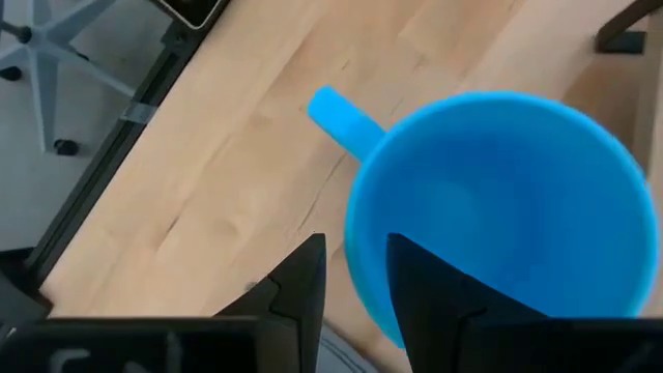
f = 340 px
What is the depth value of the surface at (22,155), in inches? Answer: 46.7
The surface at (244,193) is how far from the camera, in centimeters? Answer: 20.6
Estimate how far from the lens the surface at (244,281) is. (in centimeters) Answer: 20.5
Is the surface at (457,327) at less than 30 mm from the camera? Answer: Nope
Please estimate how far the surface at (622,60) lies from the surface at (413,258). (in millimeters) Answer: 172
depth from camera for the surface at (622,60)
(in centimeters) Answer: 16.9
